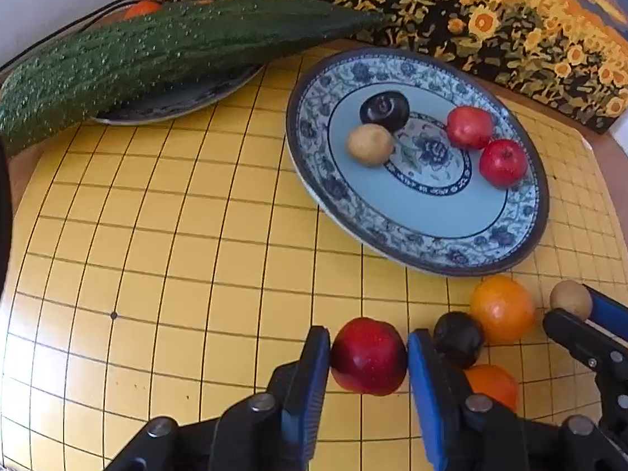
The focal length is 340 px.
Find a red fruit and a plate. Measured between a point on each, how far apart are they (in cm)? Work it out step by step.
Red fruit: pixel (369, 357), depth ≈ 11.3 cm
Plate: pixel (520, 254), depth ≈ 17.6 cm
Gap across the image ≈ 9.1 cm
Depth gap = 17.6 − 11.3 = 6.3 cm
Straight-line distance = √(gap across the image² + depth gap²) = √(9.1² + 6.3²) = 11.1 cm
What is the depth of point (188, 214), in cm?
15.3
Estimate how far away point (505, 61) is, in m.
0.265
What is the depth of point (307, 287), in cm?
15.6
